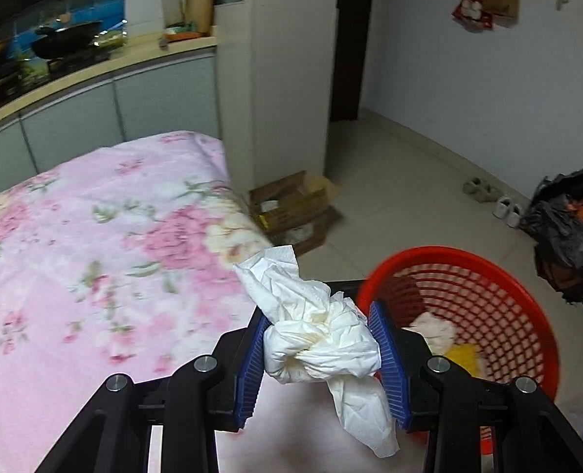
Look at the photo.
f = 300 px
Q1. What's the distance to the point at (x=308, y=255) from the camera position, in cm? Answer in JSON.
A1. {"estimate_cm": 118.0}

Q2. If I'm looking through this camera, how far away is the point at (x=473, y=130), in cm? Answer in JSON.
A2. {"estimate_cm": 155.9}

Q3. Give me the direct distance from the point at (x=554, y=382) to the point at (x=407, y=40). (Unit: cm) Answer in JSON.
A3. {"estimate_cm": 214.2}

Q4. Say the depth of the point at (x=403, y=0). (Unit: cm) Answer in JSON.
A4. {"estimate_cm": 146.2}

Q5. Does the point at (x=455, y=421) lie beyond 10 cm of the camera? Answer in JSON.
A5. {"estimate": false}

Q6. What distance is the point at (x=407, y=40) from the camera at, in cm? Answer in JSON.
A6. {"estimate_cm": 162.4}

